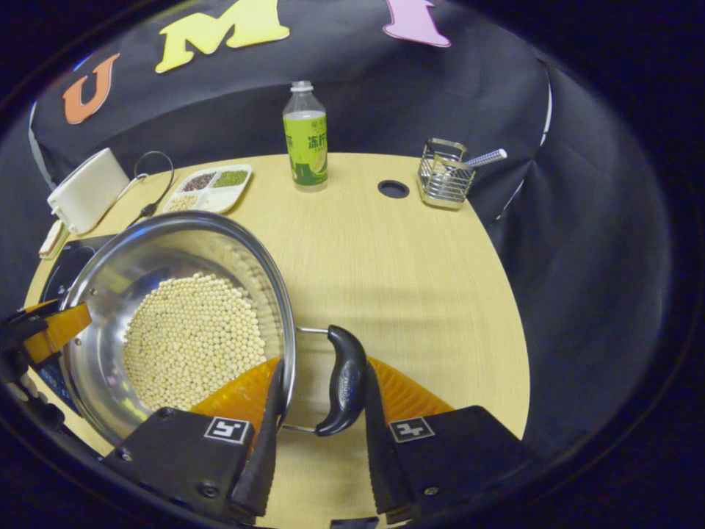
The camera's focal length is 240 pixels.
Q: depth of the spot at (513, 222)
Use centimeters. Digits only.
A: 69.1
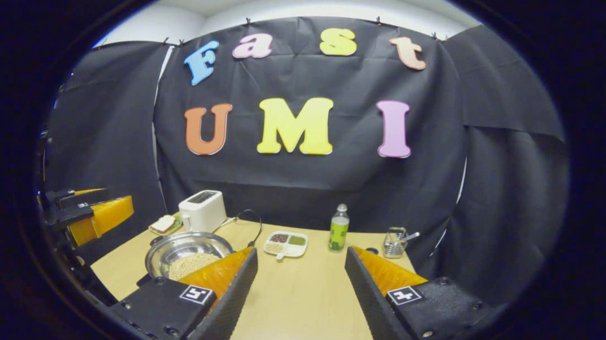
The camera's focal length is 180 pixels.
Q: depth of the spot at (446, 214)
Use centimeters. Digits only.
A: 74.8
